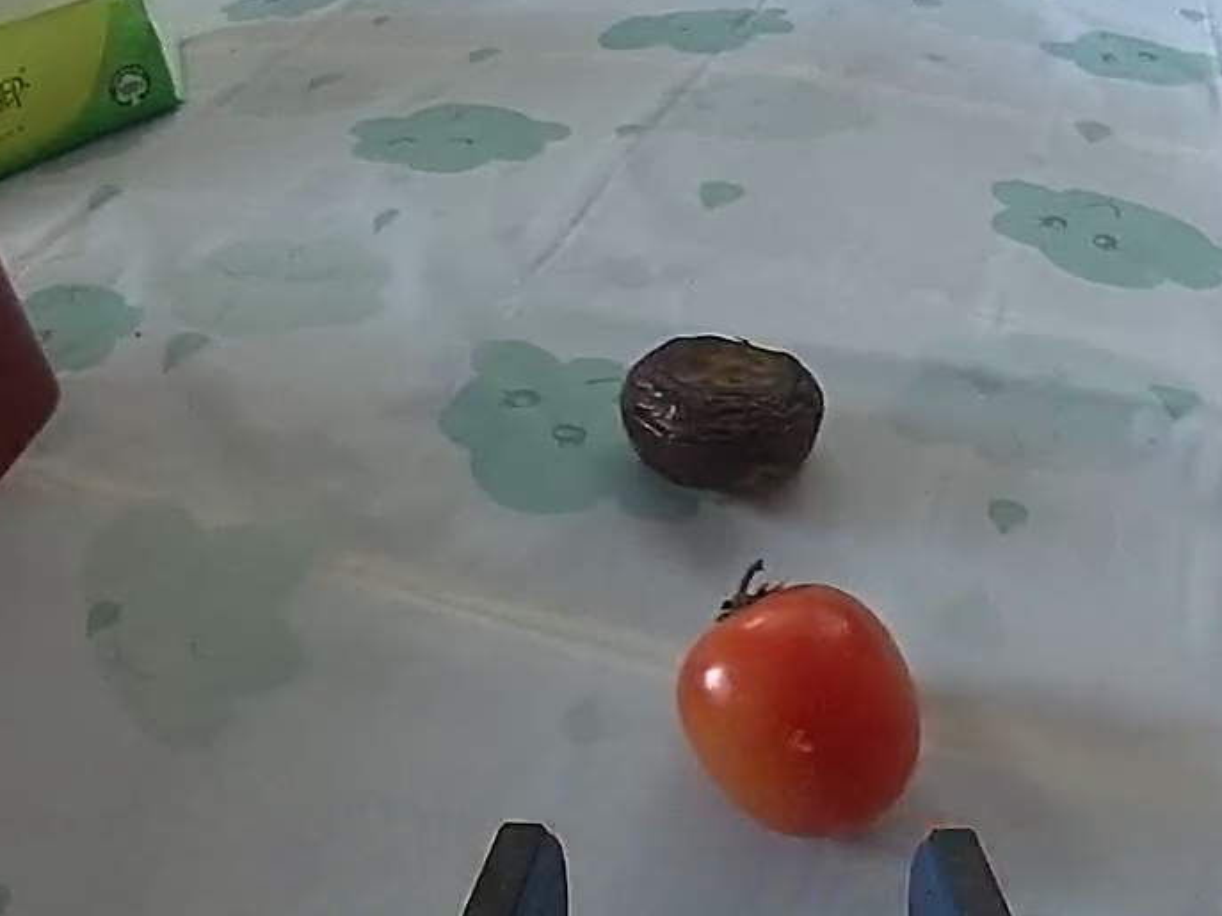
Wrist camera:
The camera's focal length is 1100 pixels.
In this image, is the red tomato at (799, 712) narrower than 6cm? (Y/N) Y
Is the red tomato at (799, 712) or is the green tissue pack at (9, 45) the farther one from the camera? the green tissue pack
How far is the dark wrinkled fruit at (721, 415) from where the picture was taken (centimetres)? approximately 19cm
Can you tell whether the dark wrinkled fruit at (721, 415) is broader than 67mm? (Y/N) N
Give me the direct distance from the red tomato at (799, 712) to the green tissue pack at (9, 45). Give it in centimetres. approximately 36cm
